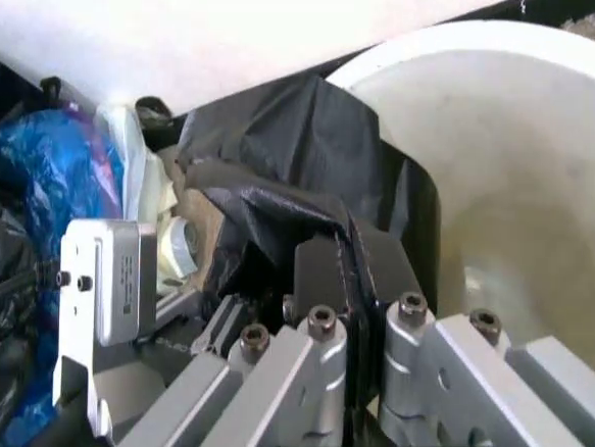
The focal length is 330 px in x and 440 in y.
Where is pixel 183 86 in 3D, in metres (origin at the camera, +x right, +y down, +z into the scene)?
(-0.205, -0.184, 0.596)

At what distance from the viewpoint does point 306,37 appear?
1.599ft

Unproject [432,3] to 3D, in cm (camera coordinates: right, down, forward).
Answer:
(17.4, -21.3, 42.5)

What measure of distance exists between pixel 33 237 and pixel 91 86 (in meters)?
0.23

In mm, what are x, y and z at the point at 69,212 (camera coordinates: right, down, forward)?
(-365, -13, 531)

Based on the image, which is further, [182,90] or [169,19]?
[182,90]

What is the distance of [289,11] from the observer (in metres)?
0.45

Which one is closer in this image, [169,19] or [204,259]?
[169,19]

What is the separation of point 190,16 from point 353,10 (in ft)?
0.75

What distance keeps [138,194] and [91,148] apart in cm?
9.2

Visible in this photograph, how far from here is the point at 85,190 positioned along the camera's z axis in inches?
21.20

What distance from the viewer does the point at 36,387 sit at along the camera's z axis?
53.2 centimetres

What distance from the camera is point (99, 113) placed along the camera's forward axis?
2.049 feet

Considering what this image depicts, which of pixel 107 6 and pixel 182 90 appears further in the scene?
pixel 182 90

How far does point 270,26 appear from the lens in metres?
0.48

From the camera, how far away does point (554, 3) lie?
394 millimetres

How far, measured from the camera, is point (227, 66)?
0.55 meters

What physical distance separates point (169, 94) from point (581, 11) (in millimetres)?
622

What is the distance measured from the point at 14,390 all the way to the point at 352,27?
0.65 meters

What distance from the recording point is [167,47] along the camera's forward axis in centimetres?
52.3

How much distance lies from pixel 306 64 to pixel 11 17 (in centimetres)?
44.7
